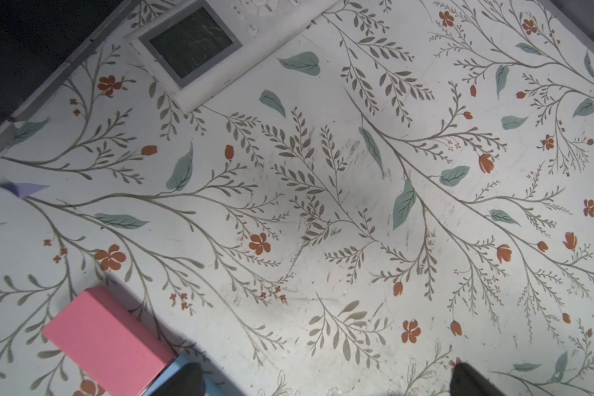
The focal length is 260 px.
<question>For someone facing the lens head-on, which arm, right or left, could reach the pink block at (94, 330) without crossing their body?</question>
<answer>right</answer>
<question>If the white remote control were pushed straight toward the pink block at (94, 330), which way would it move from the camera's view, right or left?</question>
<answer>left</answer>
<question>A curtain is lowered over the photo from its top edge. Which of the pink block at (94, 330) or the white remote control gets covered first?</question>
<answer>the white remote control</answer>
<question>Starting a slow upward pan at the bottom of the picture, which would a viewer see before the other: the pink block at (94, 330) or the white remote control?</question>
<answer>the pink block</answer>
